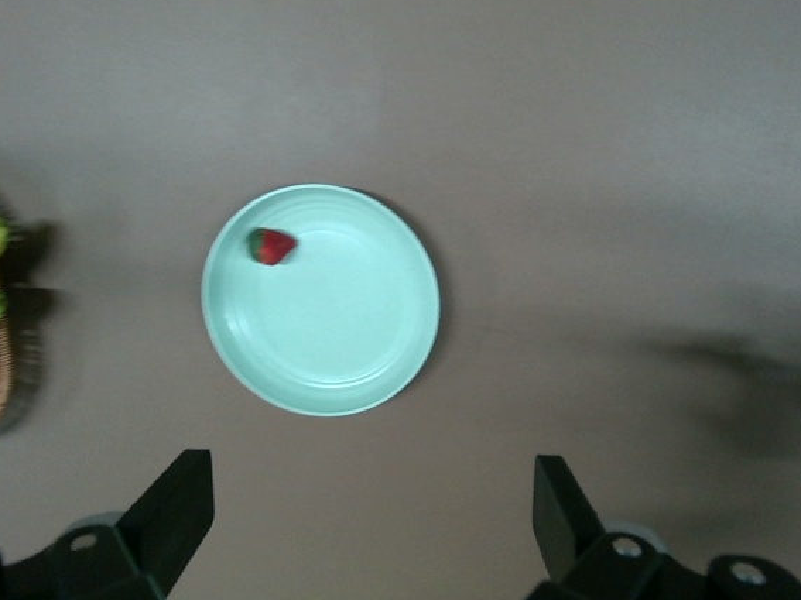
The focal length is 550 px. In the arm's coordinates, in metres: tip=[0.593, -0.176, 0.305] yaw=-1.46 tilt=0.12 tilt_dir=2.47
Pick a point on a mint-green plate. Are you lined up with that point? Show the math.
Mint-green plate: at (327, 332)
Spot straight below the gripper: (426, 292)
Offset right in the picture ≈ -0.088 m
Offset up in the picture ≈ -0.039 m
Picture right, in the arm's axes = (cos(yaw), sin(yaw)) = (cos(-1.46), sin(-1.46)) = (0.111, -0.994)
Picture up, in the arm's axes = (-sin(yaw), cos(yaw)) = (0.994, 0.111)
Move = offset right * picture right + offset up * picture up = -0.088 * (0.111, -0.994) + (-0.039) * (0.994, 0.111) = (-0.049, 0.083) m
Goal = tip + move = (0.593, -0.176) + (-0.049, 0.083) = (0.544, -0.093) m
Length of the move = sqrt((-0.049)^2 + 0.083^2) = 0.096 m
Lined up (within 0.02 m)? 0.096 >= 0.02, so no
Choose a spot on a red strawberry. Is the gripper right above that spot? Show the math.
Red strawberry: at (270, 244)
Spot straight below the gripper: (426, 292)
Offset right in the picture ≈ -0.124 m
Offset up in the picture ≈ 0.042 m
Picture right, in the arm's axes = (cos(yaw), sin(yaw)) = (cos(-1.46), sin(-1.46)) = (0.111, -0.994)
Picture up, in the arm's axes = (-sin(yaw), cos(yaw)) = (0.994, 0.111)
Move = offset right * picture right + offset up * picture up = -0.124 * (0.111, -0.994) + 0.042 * (0.994, 0.111) = (0.028, 0.128) m
Goal = tip + move = (0.593, -0.176) + (0.028, 0.128) = (0.621, -0.048) m
Length of the move = sqrt(0.028^2 + 0.128^2) = 0.131 m
Lined up (within 0.02 m)? 0.131 >= 0.02, so no
